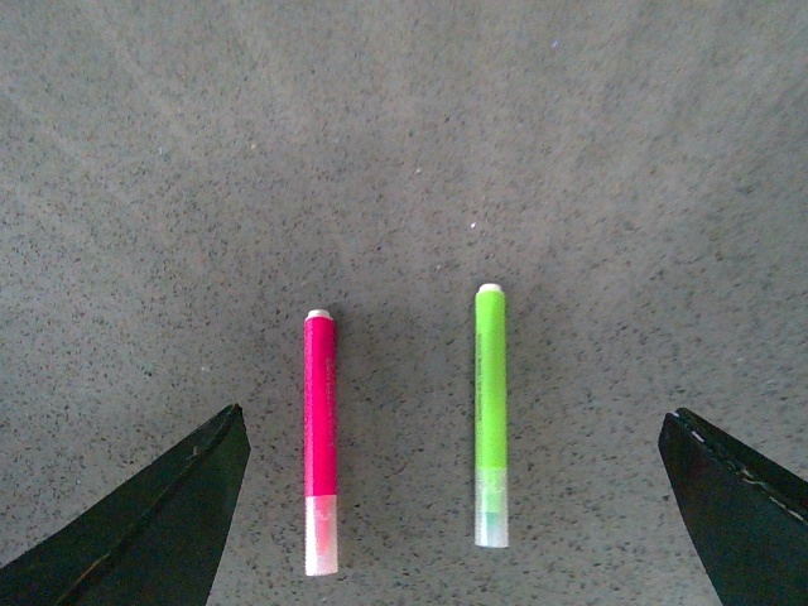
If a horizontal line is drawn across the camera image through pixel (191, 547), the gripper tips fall above it.
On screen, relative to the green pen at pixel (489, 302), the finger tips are lower.
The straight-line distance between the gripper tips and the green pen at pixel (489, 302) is 7 inches.
